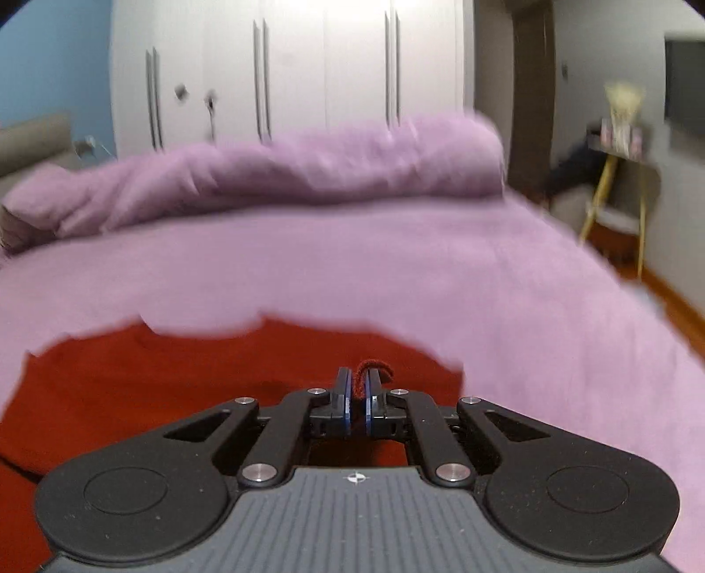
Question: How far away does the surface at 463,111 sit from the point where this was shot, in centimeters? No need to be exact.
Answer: approx. 174 centimeters

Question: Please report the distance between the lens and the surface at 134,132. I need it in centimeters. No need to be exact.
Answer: approx. 174 centimeters

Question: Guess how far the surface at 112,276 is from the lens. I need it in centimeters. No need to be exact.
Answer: approx. 47 centimeters

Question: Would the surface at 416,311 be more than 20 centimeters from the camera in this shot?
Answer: yep

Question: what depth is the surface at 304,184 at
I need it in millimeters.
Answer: approx. 675 millimeters

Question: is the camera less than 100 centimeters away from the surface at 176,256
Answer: yep

